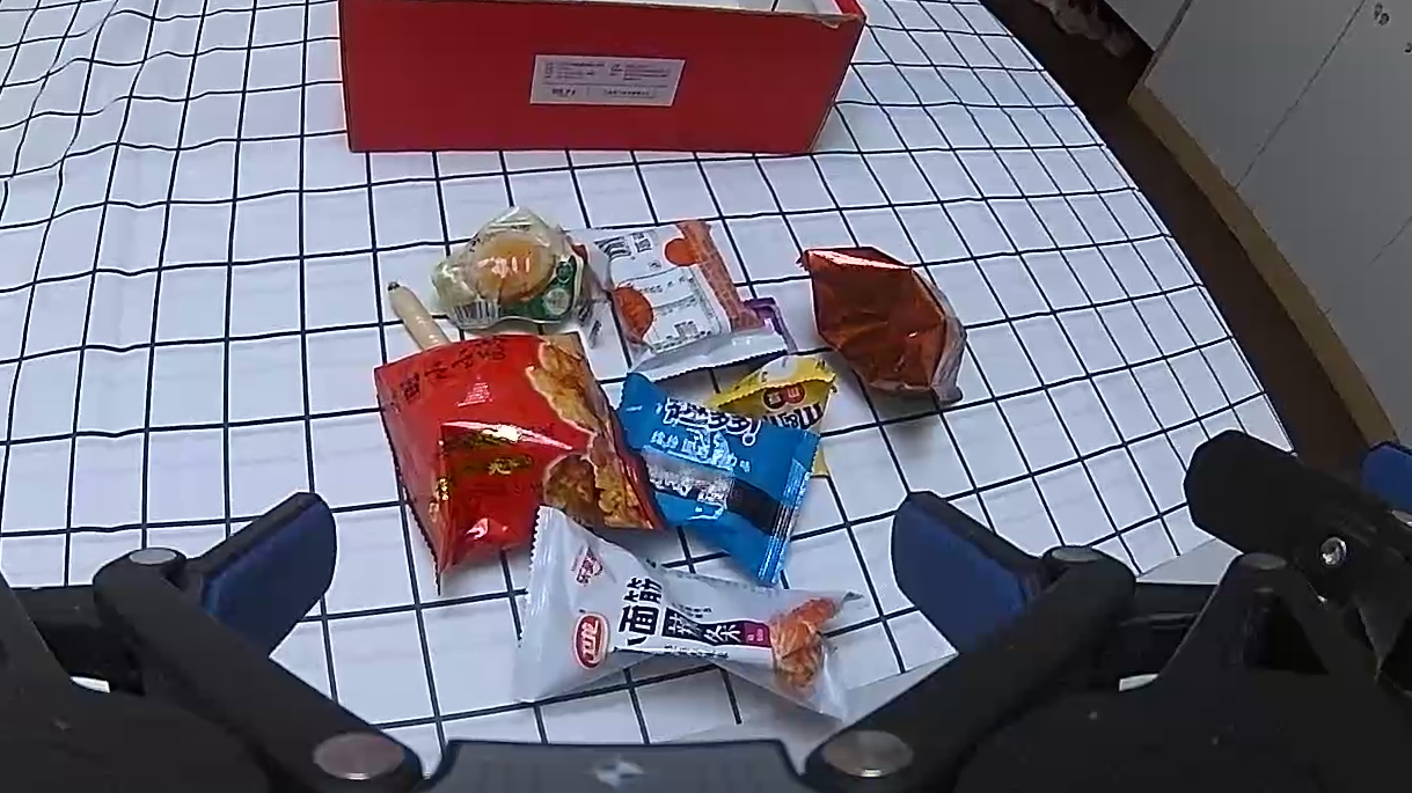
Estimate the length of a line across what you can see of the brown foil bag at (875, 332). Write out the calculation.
Physical span ≈ 5.6 cm
Endpoints: (845, 361), (930, 281)
Span in the image = sqrt((930 - 845)^2 + (361 - 281)^2) = 117 px
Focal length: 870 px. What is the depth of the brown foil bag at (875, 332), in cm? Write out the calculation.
Distance from the camera = focal length * physical span / span in the image = 870 * 5.6 / 117 = 41.6 cm
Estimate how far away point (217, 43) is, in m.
0.519
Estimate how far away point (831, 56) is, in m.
0.461
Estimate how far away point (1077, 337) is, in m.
0.468
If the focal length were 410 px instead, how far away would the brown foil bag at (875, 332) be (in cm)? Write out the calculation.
Distance from the camera = focal length * physical span / span in the image = 410 * 5.6 / 117 = 19.6 cm
